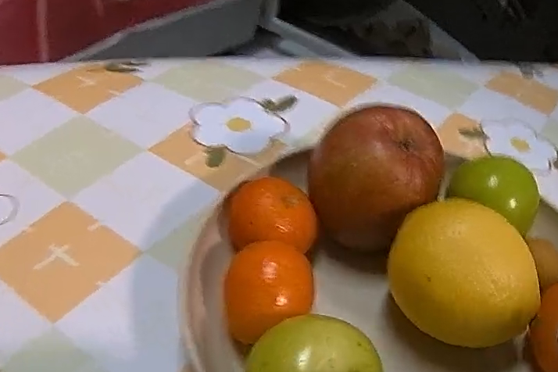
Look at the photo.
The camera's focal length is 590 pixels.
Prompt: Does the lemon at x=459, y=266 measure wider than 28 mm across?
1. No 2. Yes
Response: 2

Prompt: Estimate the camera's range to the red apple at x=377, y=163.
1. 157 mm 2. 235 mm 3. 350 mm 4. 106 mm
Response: 2

